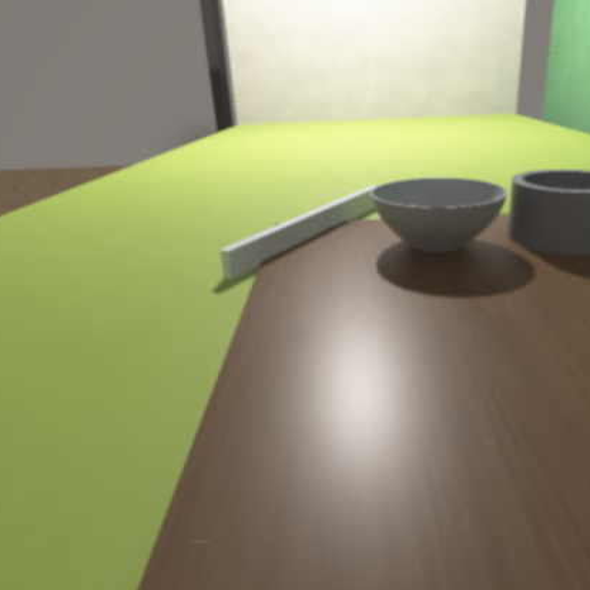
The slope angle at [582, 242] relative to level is 90 deg.
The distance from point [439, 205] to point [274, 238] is 0.152m.
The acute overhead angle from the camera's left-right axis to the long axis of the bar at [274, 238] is 54 deg.
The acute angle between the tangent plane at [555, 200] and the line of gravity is 0 deg.
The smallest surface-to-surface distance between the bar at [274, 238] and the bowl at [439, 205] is 0.059m.
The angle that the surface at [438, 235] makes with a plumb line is 39 deg.
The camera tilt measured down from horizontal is 24 deg.
